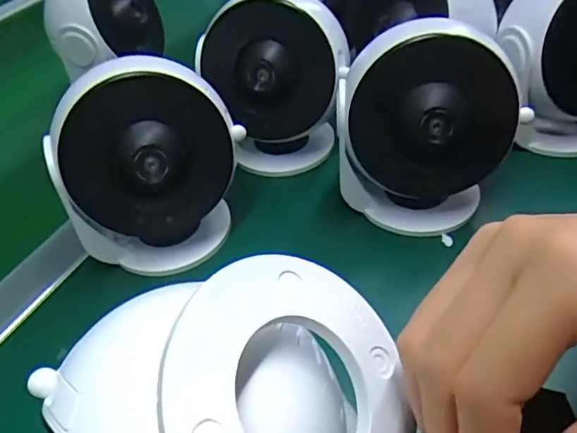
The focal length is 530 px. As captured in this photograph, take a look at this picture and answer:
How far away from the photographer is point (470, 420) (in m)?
0.13

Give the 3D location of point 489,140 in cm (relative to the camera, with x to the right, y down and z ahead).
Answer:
(11.4, -4.3, 30.1)

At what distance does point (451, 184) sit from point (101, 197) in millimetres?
210

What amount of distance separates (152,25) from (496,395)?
0.47 metres

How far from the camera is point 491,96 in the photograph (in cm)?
29.7

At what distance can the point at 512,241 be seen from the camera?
0.465 ft

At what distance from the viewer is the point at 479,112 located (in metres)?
0.30

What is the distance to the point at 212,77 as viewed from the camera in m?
0.38

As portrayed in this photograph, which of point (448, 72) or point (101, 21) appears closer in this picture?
point (448, 72)

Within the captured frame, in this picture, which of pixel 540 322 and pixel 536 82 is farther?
pixel 536 82

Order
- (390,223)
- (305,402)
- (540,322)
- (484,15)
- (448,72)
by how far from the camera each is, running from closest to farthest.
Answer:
1. (540,322)
2. (305,402)
3. (448,72)
4. (390,223)
5. (484,15)

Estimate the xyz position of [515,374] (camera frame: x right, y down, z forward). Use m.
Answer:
(0.053, 0.037, 0.125)

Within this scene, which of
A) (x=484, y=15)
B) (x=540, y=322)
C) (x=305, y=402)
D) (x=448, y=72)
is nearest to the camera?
(x=540, y=322)

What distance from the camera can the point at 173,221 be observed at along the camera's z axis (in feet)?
1.06

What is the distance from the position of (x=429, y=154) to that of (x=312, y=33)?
0.380ft

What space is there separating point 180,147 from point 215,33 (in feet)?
0.36

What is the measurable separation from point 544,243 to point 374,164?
0.673 ft

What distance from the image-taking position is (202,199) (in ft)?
1.05

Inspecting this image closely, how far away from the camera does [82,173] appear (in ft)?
0.98

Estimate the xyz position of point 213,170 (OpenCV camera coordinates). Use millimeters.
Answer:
(-45, -28, 318)

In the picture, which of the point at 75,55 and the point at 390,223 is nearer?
the point at 390,223

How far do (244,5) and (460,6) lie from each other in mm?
194

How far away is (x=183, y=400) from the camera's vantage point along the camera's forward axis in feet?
0.43
